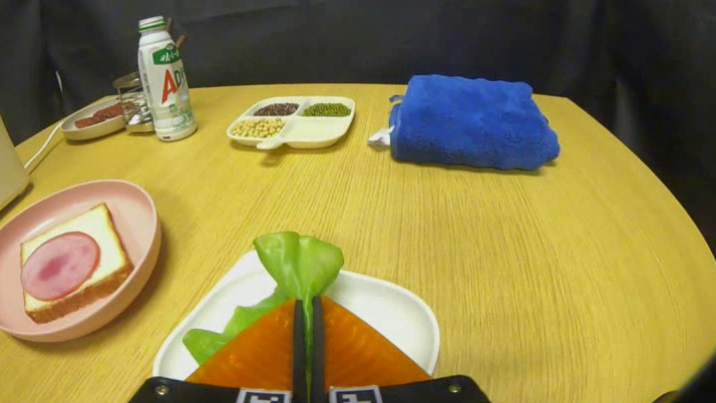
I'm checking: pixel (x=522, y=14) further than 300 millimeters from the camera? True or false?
True.
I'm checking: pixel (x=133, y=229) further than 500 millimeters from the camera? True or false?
False.
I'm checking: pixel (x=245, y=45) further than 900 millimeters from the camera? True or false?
False.
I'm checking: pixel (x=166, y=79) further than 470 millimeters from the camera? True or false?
False.
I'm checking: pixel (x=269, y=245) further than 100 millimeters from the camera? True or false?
True.
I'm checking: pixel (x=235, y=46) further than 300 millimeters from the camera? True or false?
True.
